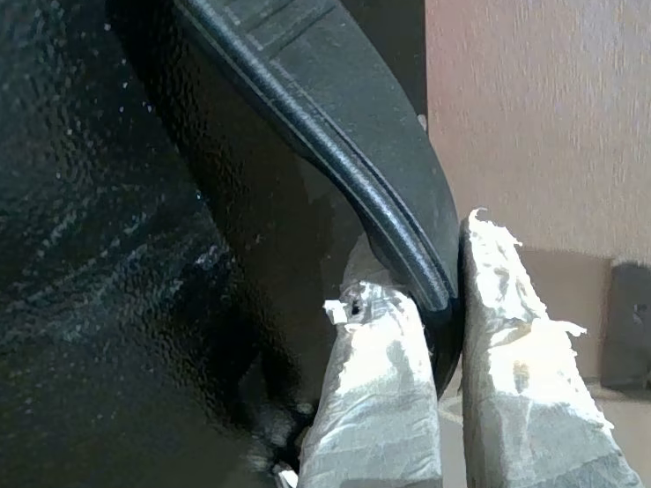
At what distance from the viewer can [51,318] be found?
0.329 ft

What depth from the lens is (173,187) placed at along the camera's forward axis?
11.4 centimetres

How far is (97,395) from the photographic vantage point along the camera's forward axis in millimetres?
110

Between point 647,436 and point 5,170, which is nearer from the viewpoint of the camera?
point 5,170

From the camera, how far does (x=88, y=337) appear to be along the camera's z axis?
10.6cm

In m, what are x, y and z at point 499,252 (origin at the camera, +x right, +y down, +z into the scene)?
(0.034, 0.002, 0.109)

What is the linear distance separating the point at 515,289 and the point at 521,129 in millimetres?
291

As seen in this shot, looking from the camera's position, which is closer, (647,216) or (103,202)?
(103,202)

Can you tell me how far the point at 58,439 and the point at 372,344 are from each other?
0.200ft

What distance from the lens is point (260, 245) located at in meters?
0.136

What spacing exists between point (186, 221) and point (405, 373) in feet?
0.188

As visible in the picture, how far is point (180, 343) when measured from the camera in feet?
0.404

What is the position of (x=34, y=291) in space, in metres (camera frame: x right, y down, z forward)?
(-0.047, 0.008, 0.097)

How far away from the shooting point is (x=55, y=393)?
4.08 inches

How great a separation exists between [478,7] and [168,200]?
273mm

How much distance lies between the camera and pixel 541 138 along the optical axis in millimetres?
359

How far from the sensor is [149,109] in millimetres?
106

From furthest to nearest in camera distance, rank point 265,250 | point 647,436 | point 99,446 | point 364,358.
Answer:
point 647,436, point 265,250, point 99,446, point 364,358

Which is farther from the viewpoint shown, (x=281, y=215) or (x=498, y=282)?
(x=281, y=215)

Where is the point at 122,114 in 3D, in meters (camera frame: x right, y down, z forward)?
(-0.034, -0.022, 0.103)

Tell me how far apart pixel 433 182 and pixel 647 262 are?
340 millimetres

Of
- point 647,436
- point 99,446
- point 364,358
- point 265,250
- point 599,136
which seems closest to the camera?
point 364,358

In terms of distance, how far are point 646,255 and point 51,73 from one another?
0.390 m
